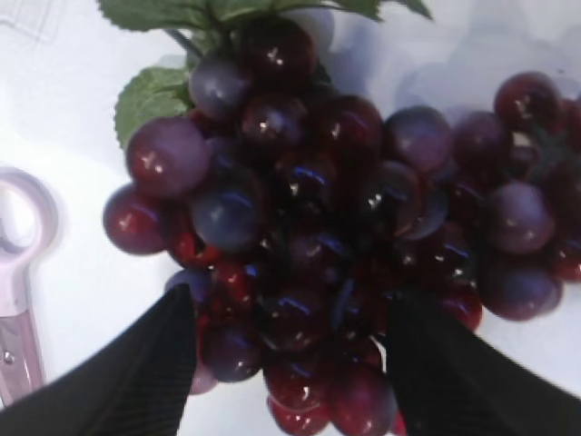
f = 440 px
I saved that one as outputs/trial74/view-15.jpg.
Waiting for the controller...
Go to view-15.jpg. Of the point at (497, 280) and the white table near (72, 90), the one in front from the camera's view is the point at (497, 280).
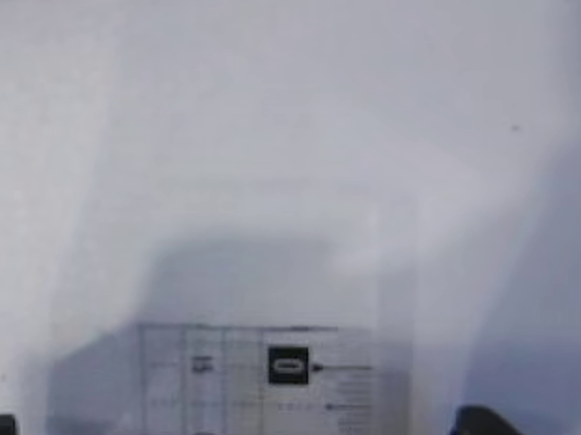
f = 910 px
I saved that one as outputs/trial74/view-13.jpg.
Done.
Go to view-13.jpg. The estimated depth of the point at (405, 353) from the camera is 126 mm.
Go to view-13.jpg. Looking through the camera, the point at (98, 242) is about 124 mm away.
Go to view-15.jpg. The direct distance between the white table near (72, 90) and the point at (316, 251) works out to 112 mm.
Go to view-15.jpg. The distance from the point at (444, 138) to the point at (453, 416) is 64 mm.
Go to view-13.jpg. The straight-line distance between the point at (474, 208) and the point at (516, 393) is 26 mm.
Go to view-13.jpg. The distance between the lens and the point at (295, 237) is 123 mm.
